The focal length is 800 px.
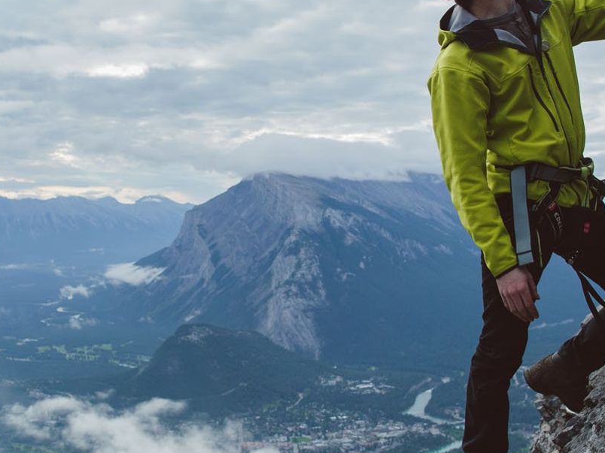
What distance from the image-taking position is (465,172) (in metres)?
5.61

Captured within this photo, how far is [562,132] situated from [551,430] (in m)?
4.61

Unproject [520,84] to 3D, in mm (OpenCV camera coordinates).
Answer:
(1627, -1031, 5782)

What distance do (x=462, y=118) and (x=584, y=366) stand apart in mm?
3060

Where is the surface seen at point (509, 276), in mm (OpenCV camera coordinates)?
(1494, 343, 5589)

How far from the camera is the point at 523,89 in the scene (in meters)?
5.79

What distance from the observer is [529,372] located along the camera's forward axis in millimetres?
7888

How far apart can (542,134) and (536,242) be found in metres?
0.80

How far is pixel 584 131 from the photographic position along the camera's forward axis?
6206 mm

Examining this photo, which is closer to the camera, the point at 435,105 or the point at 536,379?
the point at 435,105

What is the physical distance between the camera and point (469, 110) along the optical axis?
18.5ft

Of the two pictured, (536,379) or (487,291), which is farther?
(536,379)

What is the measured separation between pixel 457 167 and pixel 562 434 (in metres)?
4.00

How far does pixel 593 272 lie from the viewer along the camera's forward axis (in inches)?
258

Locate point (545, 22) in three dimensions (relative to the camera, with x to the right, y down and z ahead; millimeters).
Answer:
(1915, -1571, 6125)

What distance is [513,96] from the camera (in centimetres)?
580

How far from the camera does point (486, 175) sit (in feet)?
19.1

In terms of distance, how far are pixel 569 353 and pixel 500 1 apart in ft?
11.0

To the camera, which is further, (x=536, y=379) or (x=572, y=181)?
(x=536, y=379)

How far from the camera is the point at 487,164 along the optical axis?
600 cm

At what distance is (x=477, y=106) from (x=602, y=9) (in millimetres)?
1833
